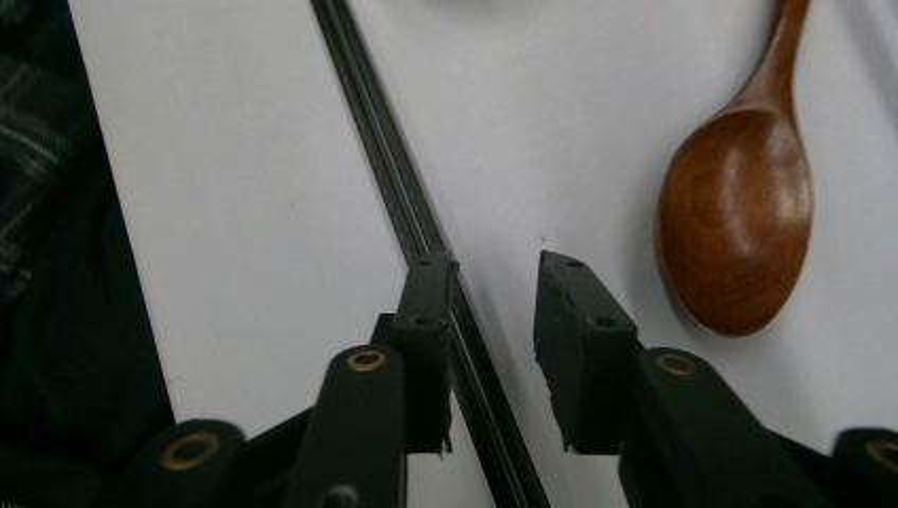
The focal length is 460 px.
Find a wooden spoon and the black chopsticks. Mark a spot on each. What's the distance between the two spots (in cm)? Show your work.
Wooden spoon: at (742, 200), depth ≈ 12.7 cm
Black chopsticks: at (386, 159), depth ≈ 13.9 cm
Offset in the image plane ≈ 10.1 cm
Depth offset = 13.9 − 12.7 = 1.2 cm
Distance = √(offset in the image plane² + depth offset²) = √(10.1² + 1.2²) = 10.2 cm
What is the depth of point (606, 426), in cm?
7.2
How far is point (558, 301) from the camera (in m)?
0.083
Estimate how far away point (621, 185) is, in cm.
13.5
